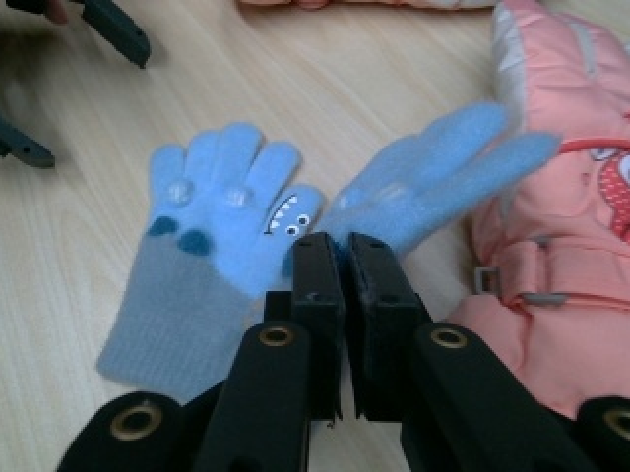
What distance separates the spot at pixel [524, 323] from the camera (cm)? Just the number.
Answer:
13.4
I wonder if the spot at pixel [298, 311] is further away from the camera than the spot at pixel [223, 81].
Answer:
no
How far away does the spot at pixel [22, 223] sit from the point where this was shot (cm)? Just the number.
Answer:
21.0
